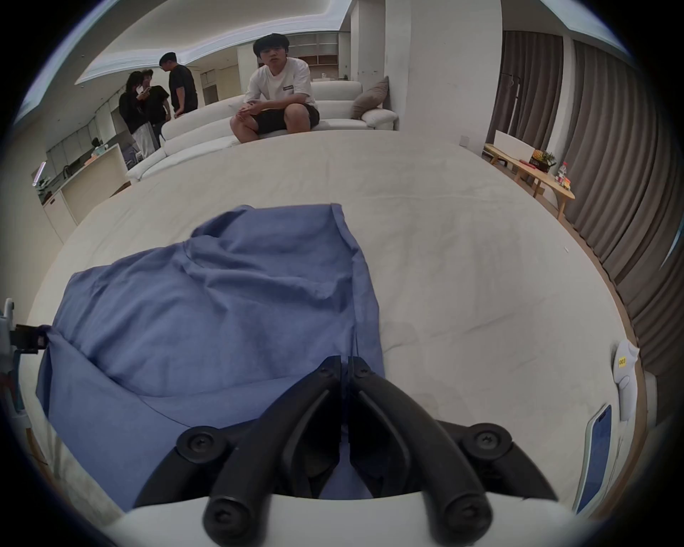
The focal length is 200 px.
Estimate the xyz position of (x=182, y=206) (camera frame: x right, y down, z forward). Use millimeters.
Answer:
(-296, -126, 288)

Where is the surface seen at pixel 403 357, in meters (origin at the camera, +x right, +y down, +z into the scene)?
(0.044, 0.060, 0.133)

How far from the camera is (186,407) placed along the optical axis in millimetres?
88

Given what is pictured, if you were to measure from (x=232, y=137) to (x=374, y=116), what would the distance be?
1286 mm

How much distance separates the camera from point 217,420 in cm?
8.5

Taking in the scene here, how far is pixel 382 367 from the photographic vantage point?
0.121m

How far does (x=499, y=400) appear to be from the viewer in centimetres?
10.4

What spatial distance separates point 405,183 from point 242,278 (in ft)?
0.936

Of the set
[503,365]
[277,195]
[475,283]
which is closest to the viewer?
[503,365]

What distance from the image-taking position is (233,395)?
0.315 feet

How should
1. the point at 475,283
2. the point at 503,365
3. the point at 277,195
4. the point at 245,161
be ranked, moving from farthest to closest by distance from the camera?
the point at 245,161, the point at 277,195, the point at 475,283, the point at 503,365

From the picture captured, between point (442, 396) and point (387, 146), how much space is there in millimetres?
540

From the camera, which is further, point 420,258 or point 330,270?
point 420,258

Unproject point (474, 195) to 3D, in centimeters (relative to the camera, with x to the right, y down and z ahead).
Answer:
(23.2, -13.6, 28.9)

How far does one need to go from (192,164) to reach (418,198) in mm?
705

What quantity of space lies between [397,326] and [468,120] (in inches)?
73.72

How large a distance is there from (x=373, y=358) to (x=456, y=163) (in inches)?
19.84

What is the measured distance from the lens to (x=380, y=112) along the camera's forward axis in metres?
1.239

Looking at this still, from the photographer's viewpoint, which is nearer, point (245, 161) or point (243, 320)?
point (243, 320)

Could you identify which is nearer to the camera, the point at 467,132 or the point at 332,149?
the point at 332,149

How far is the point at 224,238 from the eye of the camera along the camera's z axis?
19.0 cm

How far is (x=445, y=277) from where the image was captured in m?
0.178

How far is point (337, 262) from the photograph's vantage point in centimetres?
16.4
